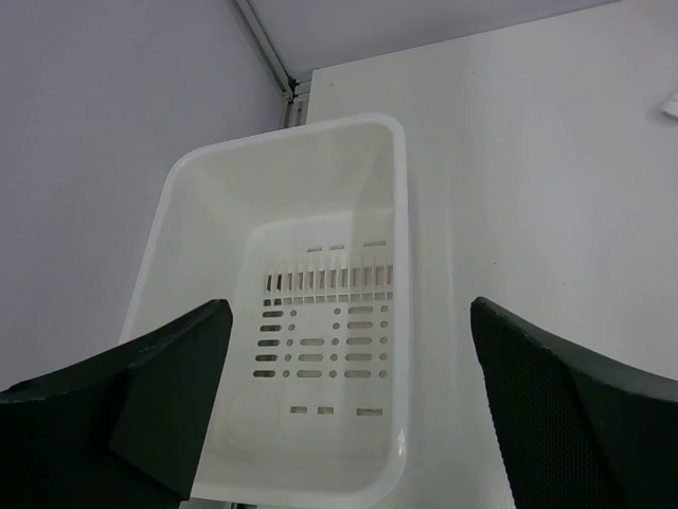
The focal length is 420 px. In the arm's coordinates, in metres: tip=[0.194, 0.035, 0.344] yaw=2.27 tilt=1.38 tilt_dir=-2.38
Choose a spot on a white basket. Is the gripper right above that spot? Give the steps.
White basket: pixel (283, 223)
Going straight down, the gripper lands at: (446, 421)
Offset right in the image ≈ -0.191 m
Offset up in the image ≈ 0.259 m
Image right, in the arm's axes = (cos(yaw), sin(yaw)) = (cos(2.27), sin(2.27)) = (-0.644, 0.765)
Image up, in the arm's axes = (-sin(yaw), cos(yaw)) = (-0.765, -0.644)
Move = offset right × image right + offset up × image up = -0.191 × (-0.644, 0.765) + 0.259 × (-0.765, -0.644) = (-0.075, -0.313) m
New position = tip + move = (0.194, 0.035) + (-0.075, -0.313) = (0.119, -0.278) m
Length of the move = √((-0.075)² + (-0.313)²) = 0.322 m
Lined up (within 0.02 m)? 0.322 ≥ 0.02, so no
